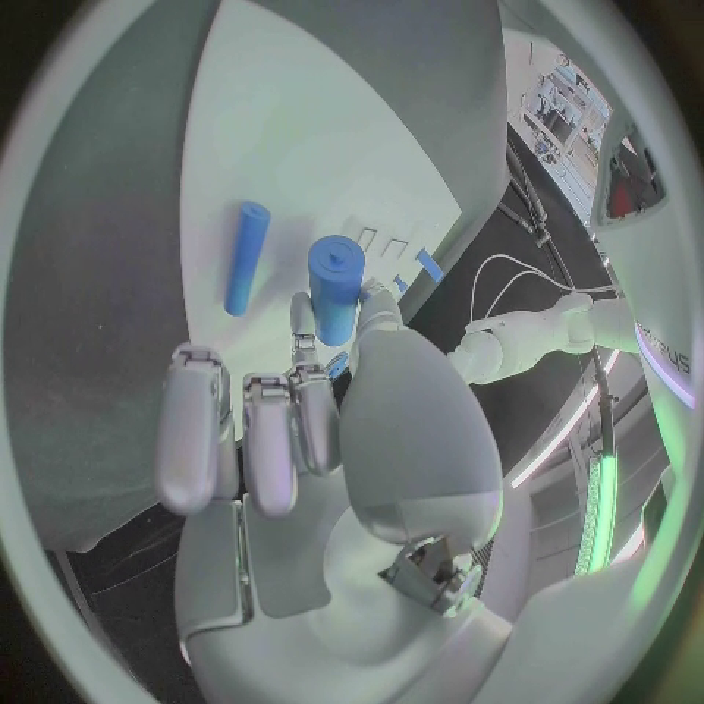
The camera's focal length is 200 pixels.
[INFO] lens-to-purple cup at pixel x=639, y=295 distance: Not in frame.
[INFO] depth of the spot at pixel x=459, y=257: 0.626 metres.
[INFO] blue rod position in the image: x=244, y=257
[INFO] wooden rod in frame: NO.
